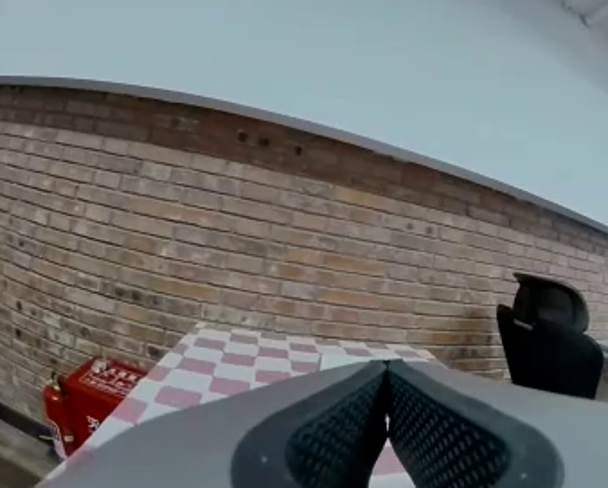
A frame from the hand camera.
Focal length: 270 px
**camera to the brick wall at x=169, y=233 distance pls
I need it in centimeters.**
It's about 89.3 centimeters away.

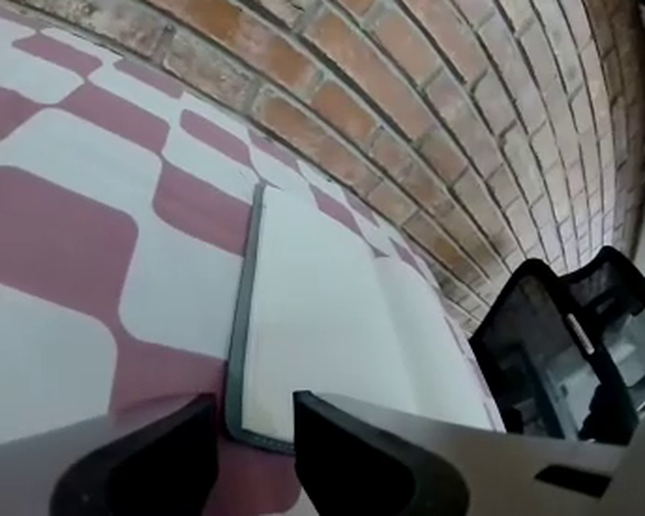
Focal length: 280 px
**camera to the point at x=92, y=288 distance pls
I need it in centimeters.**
It's about 8.9 centimeters away.

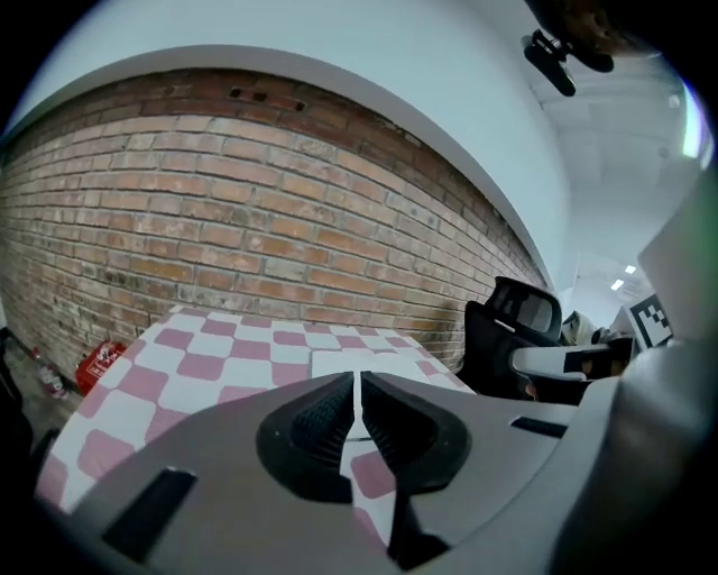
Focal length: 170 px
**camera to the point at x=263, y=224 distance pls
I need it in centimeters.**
It's about 38.6 centimeters away.

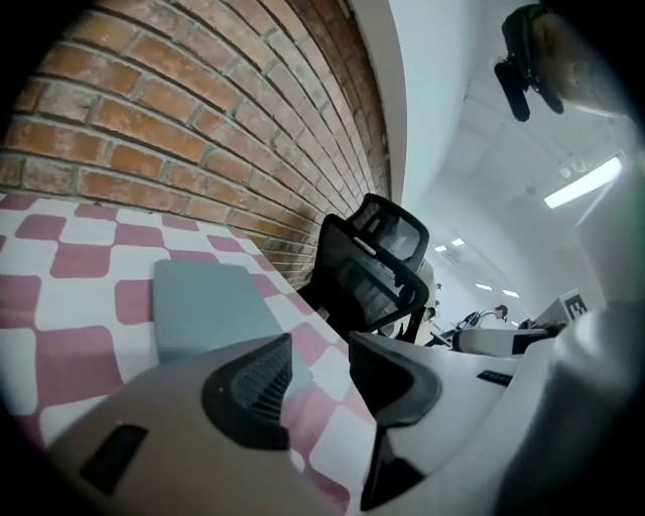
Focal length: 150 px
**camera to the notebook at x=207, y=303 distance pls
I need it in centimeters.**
It's about 16.6 centimeters away.

